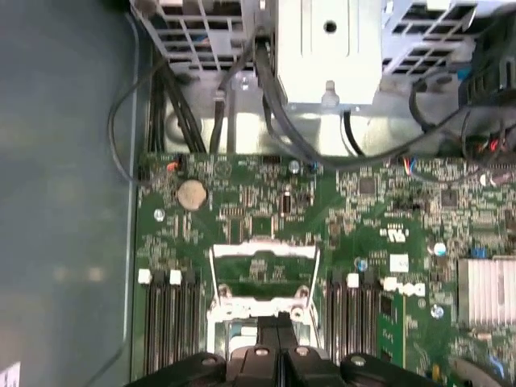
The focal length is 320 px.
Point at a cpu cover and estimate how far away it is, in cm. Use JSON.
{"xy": [261, 251], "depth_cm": 21.7}
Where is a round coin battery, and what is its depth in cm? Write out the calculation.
Location: (193, 194)
Edge pixels: (181, 183), (202, 205)
Size in pixels = sqrt((202 - 181)**2 + (205 - 183)**2) = 30 px
Physical size ~ 2.1 cm
Distance from the camera = focal length * physical size / size in pixels = 320 * 2.1 / 30 = 22.4 cm
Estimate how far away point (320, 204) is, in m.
0.225
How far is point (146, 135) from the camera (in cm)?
24.1
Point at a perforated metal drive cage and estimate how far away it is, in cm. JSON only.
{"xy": [417, 31], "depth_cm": 18.0}
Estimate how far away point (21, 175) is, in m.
0.116
